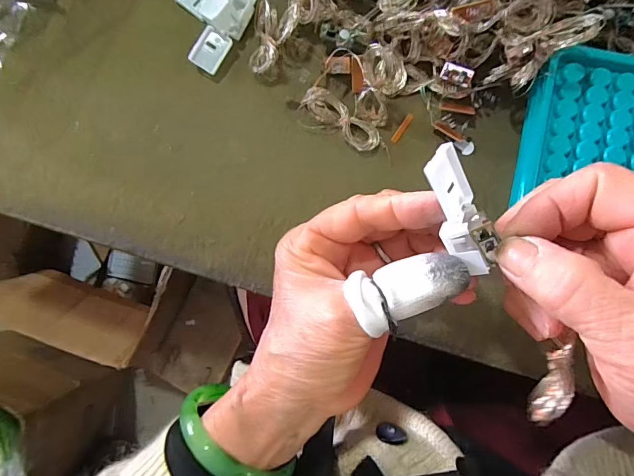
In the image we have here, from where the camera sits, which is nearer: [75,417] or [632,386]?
[632,386]

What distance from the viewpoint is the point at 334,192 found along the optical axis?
0.274m

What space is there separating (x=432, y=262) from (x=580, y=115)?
15.5 centimetres

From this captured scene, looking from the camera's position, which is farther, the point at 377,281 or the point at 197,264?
the point at 197,264

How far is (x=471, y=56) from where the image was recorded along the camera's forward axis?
0.260m

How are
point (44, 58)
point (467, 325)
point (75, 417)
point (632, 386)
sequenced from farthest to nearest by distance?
point (75, 417) > point (44, 58) > point (467, 325) > point (632, 386)

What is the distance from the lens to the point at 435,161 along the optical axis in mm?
155

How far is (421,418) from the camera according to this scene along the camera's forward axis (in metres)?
0.281

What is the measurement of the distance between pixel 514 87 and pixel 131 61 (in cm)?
25.5

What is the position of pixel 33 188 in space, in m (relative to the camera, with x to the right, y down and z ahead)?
(-0.195, -0.034, 0.281)

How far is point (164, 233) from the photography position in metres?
0.273

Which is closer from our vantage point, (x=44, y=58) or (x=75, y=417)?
(x=44, y=58)

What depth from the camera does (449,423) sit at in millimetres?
281

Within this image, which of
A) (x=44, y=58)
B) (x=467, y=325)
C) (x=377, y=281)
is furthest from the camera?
(x=44, y=58)

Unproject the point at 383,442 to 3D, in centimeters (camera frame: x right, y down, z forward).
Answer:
(4.4, 13.4, 26.4)

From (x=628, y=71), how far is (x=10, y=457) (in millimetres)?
845

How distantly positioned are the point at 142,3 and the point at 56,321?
0.608 metres

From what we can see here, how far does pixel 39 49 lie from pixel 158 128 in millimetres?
104

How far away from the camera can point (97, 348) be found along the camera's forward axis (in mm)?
682

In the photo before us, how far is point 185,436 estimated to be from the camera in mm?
216

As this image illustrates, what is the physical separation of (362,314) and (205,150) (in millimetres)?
168

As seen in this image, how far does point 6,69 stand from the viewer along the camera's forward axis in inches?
11.31

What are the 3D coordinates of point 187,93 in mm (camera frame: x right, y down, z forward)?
(-89, -100, 281)
